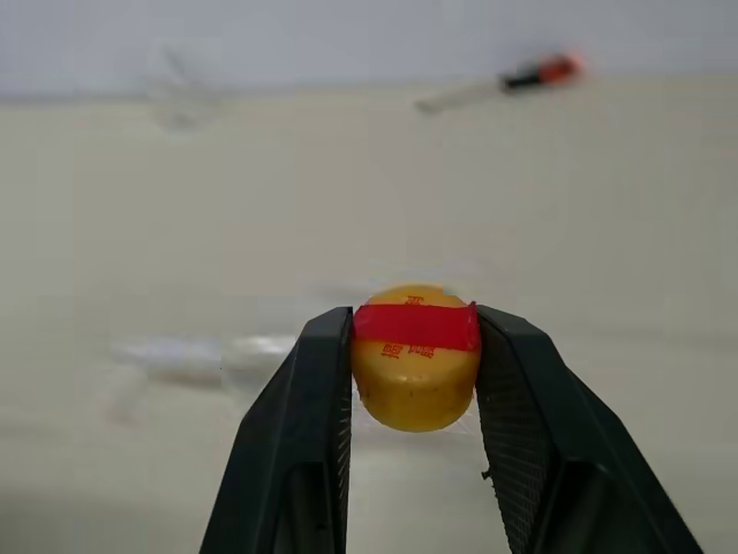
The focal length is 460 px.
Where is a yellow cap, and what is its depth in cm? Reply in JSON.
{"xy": [415, 371], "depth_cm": 8.2}
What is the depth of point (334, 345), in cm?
7.7
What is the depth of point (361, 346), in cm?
8.7
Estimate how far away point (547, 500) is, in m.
0.06
